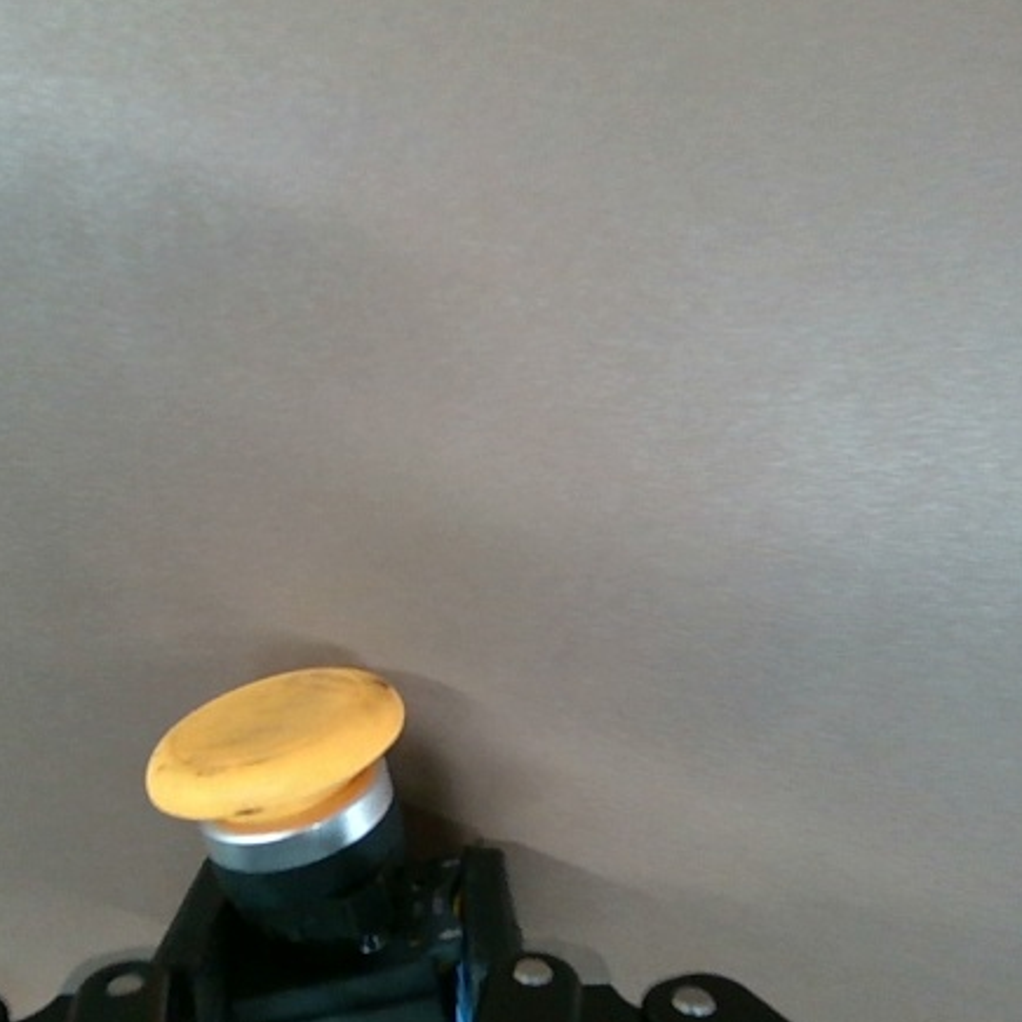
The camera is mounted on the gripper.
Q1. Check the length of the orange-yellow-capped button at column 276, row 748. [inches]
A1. 1.5 inches.

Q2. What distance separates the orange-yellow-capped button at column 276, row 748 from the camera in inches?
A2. 4.9 inches.

